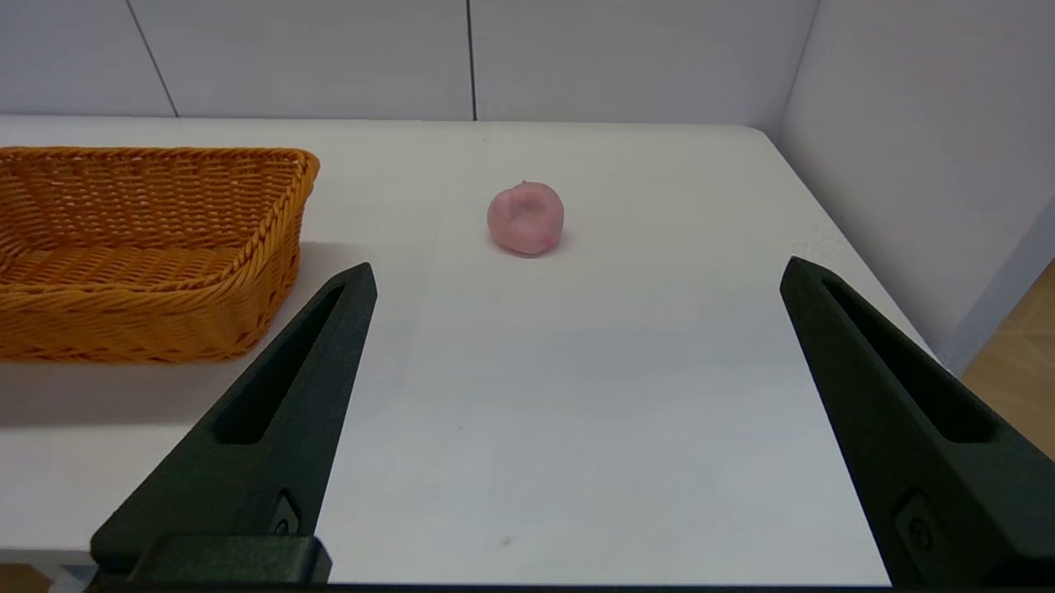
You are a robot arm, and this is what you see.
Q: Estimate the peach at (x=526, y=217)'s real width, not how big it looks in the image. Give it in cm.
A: Edge to edge, the peach at (x=526, y=217) spans 6.8 centimetres.
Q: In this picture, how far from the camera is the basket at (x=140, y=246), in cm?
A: The depth of the basket at (x=140, y=246) is 45.7 centimetres.
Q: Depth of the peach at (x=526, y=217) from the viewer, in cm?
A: Seen from the camera, the peach at (x=526, y=217) lies at a depth of 45.0 centimetres.
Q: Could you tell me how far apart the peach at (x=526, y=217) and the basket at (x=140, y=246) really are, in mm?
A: The actual distance between the peach at (x=526, y=217) and the basket at (x=140, y=246) is close to 334 millimetres.
